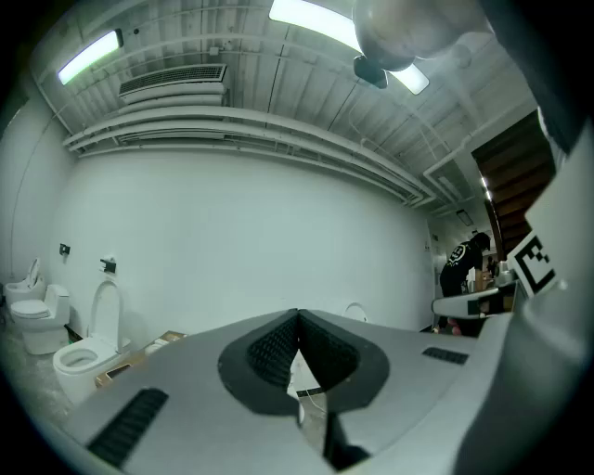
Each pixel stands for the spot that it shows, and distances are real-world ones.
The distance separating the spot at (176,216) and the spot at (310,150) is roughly 1.7 m.
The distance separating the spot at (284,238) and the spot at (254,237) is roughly 0.3 m.
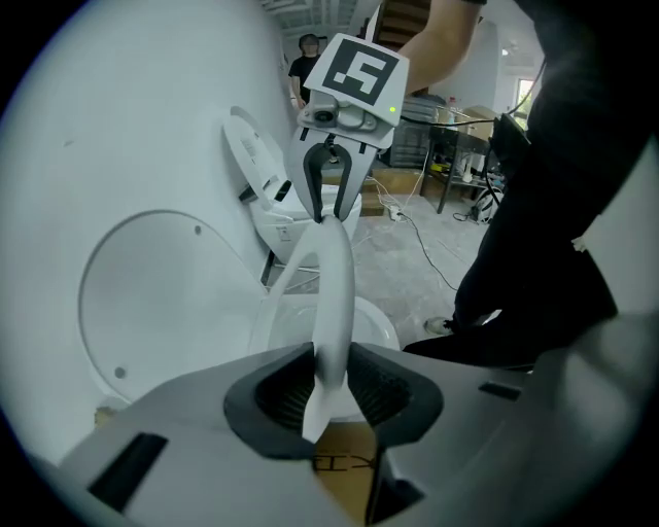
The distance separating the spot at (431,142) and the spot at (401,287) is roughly 1.8 m.
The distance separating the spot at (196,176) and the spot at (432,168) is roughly 2.2 m.
